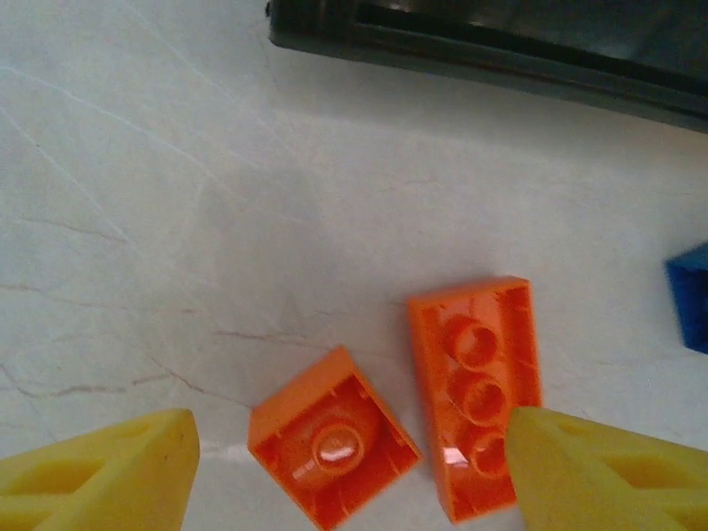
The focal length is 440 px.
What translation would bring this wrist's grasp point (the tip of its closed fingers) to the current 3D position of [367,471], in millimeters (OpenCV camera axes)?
(4, 18, 20)

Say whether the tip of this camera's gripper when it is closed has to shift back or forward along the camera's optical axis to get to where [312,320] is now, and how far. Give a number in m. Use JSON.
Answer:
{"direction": "forward", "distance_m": 0.026}

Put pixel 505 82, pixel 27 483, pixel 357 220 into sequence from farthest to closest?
pixel 357 220 > pixel 505 82 > pixel 27 483

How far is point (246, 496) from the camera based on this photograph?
0.121m

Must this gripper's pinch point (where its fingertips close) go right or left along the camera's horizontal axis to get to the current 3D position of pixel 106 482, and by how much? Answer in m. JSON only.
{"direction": "left", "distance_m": 0.035}

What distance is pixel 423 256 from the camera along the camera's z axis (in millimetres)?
122

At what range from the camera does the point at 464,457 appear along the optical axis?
0.399 feet

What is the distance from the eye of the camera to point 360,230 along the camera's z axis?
11.8 cm

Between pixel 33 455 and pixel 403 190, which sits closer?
pixel 33 455

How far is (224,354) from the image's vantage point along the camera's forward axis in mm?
115

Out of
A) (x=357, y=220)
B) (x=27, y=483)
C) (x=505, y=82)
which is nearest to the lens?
(x=27, y=483)

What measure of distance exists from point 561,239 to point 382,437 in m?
0.078

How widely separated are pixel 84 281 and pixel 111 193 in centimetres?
2.3

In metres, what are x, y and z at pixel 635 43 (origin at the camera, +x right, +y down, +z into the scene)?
(0.058, -0.045, 0.087)

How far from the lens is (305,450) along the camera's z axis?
10.8 cm

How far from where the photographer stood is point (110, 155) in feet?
0.341

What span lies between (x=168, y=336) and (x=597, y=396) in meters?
0.132

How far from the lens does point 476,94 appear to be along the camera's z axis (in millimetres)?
119

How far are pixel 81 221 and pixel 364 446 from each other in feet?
0.295

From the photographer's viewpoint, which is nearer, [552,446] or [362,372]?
[552,446]

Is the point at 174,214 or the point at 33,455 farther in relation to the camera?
the point at 174,214

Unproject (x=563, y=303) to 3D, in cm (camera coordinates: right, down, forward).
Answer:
(6.6, 1.1, 13.2)

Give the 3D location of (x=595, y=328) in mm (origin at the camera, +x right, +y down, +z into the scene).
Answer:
(78, 19, 136)

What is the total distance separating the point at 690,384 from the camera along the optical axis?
145mm

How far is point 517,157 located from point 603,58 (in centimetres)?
3.7

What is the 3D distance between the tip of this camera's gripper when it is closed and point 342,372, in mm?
16

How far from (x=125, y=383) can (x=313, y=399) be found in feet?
0.164
